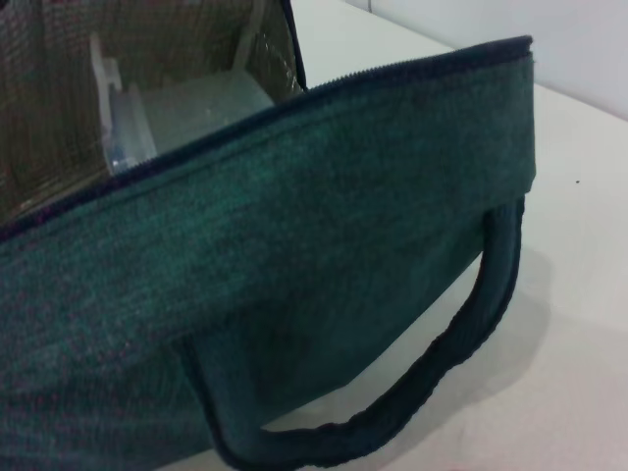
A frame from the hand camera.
### Of the two, the spot at <613, 319> and the spot at <546, 178>, which one is farther back?
A. the spot at <613, 319> B. the spot at <546, 178>
B.

### How far off is the spot at <589, 400> from whoever took this picture?
A. 25 cm B. 12 cm
A.

### Report the depth value at the spot at <478, 26>.
A. 90 cm B. 51 cm
B.

